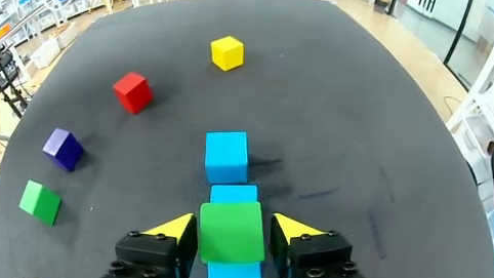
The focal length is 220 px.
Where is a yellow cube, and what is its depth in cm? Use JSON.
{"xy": [229, 52], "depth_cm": 24.6}
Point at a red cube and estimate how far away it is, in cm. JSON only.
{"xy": [133, 91], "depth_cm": 20.4}
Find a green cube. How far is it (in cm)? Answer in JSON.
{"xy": [231, 227], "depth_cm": 9.1}
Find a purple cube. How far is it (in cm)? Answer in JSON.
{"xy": [63, 146], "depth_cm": 15.7}
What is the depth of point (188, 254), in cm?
8.4
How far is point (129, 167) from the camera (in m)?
0.178
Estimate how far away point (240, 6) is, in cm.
41.5
